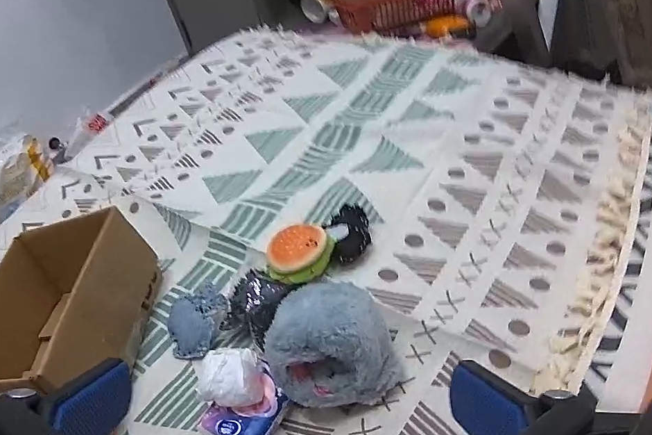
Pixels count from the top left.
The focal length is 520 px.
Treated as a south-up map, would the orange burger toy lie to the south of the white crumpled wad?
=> yes
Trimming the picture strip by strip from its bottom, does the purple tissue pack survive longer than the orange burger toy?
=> no
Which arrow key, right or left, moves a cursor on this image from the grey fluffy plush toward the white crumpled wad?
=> left
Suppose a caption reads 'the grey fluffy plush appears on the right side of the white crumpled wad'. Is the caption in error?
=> no
